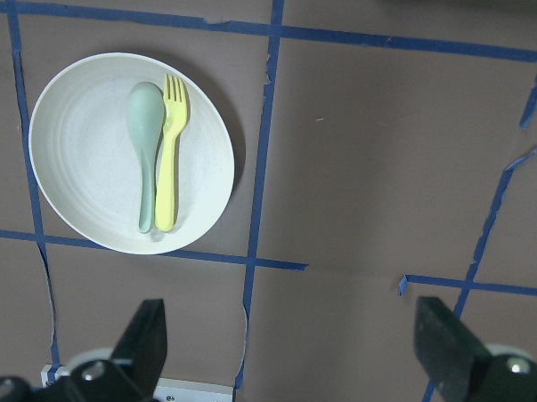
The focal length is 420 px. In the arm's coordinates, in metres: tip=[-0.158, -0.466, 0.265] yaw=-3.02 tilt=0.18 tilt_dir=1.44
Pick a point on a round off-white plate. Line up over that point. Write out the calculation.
Round off-white plate: at (83, 173)
Going straight down, the gripper lands at: (288, 143)
Offset right in the image ≈ -0.209 m
Offset up in the image ≈ -0.029 m
Image right, in the arm's axes = (cos(yaw), sin(yaw)) = (cos(-3.02), sin(-3.02)) = (-0.993, -0.121)
Image up, in the arm's axes = (-sin(yaw), cos(yaw)) = (0.121, -0.993)
Move = offset right × image right + offset up × image up = -0.209 × (-0.993, -0.121) + (-0.029) × (0.121, -0.993) = (0.204, 0.054) m
Target = tip + move = (-0.158, -0.466) + (0.204, 0.054) = (0.046, -0.412) m
Distance to move = √(0.204² + 0.054²) = 0.211 m
Lined up before the move (within 0.02 m)? 0.211 ≥ 0.02, so no
